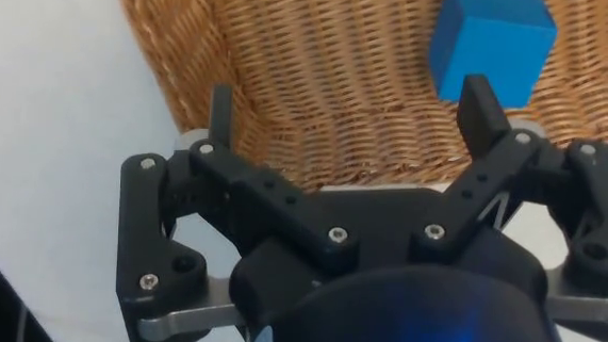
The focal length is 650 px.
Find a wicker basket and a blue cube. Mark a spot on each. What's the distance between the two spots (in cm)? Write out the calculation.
Wicker basket: pixel (279, 22), depth ≈ 39.5 cm
Blue cube: pixel (489, 39), depth ≈ 33.7 cm
Difference across the image ≈ 11.0 cm
Depth difference = 39.5 - 33.7 = 5.8 cm
Total distance = sqrt(difference across the image^2 + depth difference^2) = sqrt(11.0^2 + 5.8^2) = 12.4 cm
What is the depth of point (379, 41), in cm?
40.0
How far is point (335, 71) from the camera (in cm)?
41.5
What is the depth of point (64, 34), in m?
0.432
